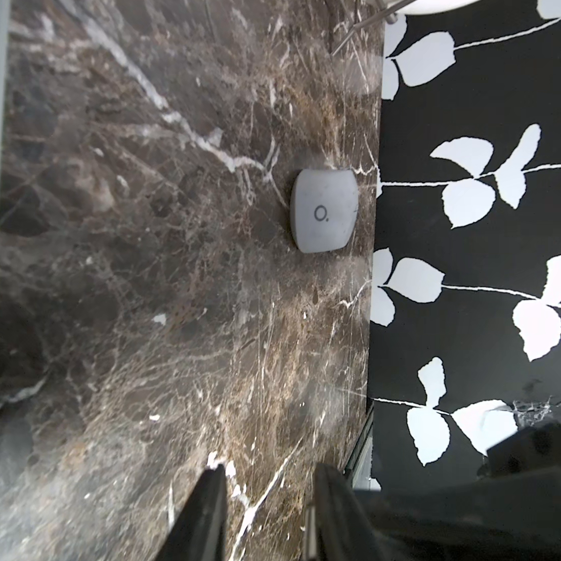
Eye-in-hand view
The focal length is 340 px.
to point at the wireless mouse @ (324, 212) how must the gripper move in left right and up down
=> 4.2 centimeters to the right; 2.0 centimeters up
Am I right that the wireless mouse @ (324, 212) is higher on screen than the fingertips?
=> yes
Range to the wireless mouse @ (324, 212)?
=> around 25.7 centimeters
